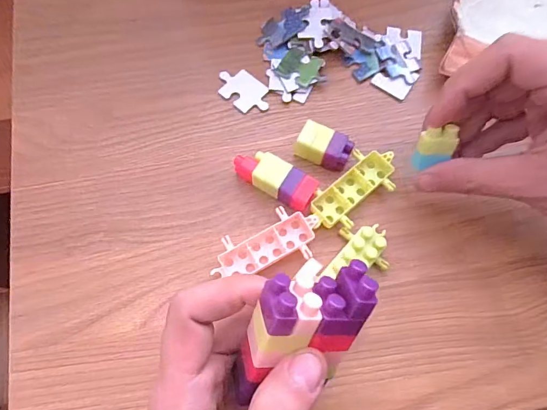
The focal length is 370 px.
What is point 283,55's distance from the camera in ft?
0.95

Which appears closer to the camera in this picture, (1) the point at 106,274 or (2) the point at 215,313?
(2) the point at 215,313

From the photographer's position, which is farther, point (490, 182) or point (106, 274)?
point (106, 274)

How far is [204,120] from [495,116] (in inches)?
7.42

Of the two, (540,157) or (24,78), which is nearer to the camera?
(540,157)

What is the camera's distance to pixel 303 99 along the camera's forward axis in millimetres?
282

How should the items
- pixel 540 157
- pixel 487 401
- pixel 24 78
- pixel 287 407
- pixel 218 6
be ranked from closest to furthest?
1. pixel 287 407
2. pixel 540 157
3. pixel 487 401
4. pixel 24 78
5. pixel 218 6

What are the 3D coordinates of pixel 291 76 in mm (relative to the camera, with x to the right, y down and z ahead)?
(13, -95, 282)

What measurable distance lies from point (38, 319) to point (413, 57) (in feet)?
1.04

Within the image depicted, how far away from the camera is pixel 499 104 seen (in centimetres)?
22.3

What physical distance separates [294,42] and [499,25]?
158 mm

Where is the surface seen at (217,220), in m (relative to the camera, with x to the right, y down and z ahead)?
(-0.038, 0.011, 0.249)

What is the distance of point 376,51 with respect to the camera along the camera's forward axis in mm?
296

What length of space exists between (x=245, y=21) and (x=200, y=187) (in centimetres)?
14.6

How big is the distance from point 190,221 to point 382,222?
5.11 inches

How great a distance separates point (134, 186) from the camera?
0.26 m

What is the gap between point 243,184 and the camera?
25.8 cm

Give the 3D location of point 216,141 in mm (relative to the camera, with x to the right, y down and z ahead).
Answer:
(-41, -45, 269)

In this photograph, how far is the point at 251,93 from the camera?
0.28 m

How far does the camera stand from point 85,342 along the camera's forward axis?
0.717 feet

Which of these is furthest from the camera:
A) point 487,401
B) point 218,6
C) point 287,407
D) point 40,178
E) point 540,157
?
point 218,6

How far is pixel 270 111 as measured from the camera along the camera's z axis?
27.8cm

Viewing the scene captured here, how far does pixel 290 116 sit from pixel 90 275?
0.573 feet
